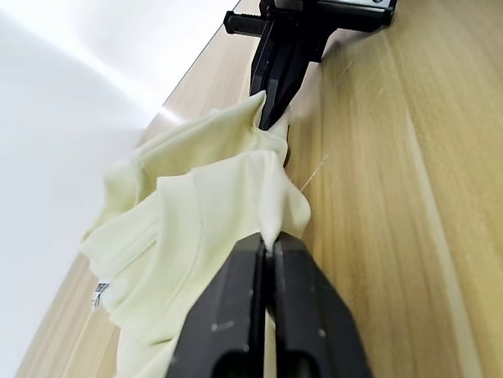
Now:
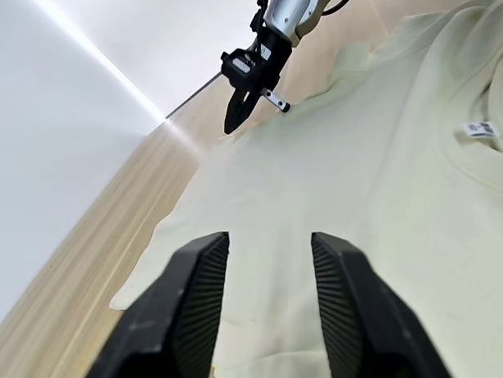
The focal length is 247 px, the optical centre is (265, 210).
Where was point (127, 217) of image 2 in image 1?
hidden
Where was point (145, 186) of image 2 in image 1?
hidden
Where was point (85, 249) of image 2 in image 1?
hidden
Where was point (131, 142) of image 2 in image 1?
[130, 138]
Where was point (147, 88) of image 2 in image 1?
[137, 77]
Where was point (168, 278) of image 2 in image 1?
on the gripper
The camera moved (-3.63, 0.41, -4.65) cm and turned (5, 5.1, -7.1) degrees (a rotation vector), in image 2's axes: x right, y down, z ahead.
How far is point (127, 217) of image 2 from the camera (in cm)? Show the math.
Match in image 1: hidden, so can't triangulate
Depth by eye: about 45.8 cm
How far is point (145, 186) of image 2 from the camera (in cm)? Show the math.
Match in image 1: hidden, so can't triangulate
Depth by eye: about 50.6 cm
